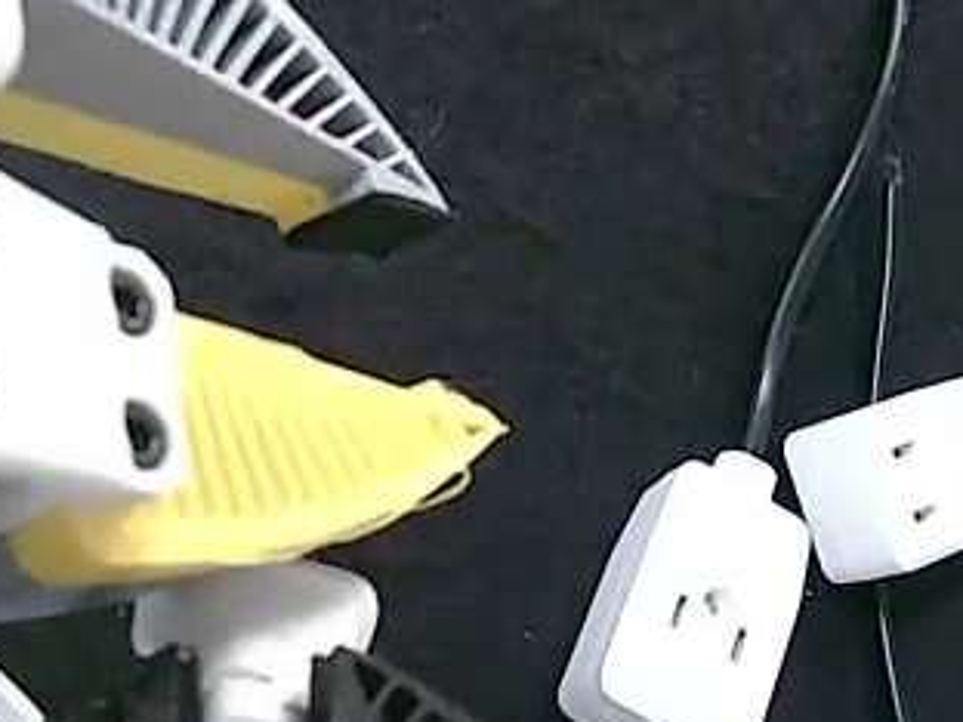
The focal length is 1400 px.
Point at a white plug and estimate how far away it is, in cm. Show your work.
Location: (674, 664)
Opposite edges: (602, 573), (786, 644)
Size in the image = √((786 − 602)² + (644 − 573)²) = 197 px
Physical size ≈ 3.2 cm
Depth = focal length × physical size / size in the image = 1400 × 3.2 / 197 = 22.7 cm
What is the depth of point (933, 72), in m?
0.296
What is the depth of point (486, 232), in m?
0.256
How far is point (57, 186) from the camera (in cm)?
23.7
